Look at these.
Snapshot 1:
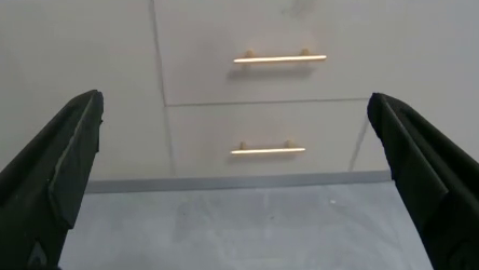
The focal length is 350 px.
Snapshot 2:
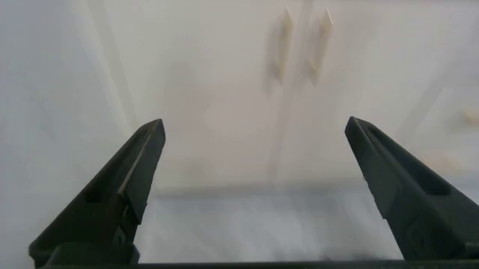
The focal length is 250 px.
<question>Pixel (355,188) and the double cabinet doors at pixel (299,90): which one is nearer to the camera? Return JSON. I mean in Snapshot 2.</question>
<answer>{"estimate": "double cabinet doors at pixel (299,90)"}</answer>
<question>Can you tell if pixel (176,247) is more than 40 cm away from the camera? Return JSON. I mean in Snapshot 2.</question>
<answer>{"estimate": true}</answer>
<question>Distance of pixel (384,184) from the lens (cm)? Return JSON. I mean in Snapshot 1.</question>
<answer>{"estimate_cm": 95}</answer>
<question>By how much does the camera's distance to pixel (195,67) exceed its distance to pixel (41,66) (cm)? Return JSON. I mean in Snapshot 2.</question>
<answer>{"estimate_cm": 19}</answer>
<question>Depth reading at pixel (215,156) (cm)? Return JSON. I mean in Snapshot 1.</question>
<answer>{"estimate_cm": 79}</answer>
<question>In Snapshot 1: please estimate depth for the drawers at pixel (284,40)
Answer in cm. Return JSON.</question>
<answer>{"estimate_cm": 60}</answer>
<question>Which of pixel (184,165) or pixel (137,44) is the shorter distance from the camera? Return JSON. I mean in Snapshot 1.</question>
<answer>{"estimate": "pixel (137,44)"}</answer>
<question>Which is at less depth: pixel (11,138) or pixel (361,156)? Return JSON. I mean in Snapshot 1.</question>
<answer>{"estimate": "pixel (11,138)"}</answer>
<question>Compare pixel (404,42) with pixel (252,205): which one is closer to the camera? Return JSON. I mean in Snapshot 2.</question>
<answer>{"estimate": "pixel (404,42)"}</answer>
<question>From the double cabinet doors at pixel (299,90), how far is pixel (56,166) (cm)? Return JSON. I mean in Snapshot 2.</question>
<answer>{"estimate_cm": 54}</answer>
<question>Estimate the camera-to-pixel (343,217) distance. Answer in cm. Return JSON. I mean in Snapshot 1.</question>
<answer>{"estimate_cm": 86}</answer>
